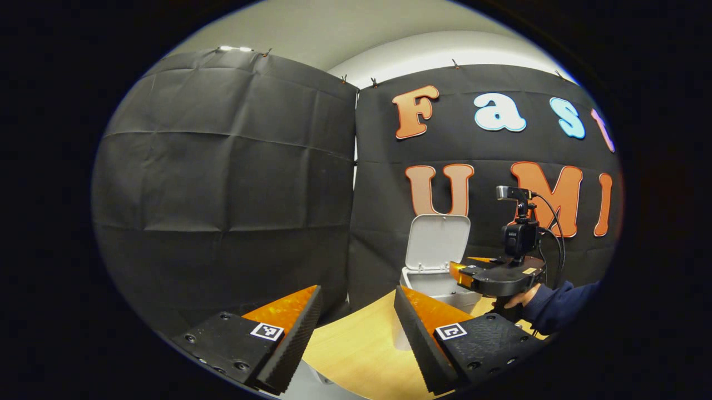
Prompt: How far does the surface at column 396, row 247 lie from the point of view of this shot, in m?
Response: 0.95

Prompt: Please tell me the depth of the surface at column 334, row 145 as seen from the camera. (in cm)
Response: 94

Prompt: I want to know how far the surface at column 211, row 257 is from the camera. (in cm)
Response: 46

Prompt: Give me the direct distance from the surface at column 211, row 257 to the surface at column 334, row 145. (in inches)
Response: 34

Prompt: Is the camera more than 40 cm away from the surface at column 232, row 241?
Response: yes

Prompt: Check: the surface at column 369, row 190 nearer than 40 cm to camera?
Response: no

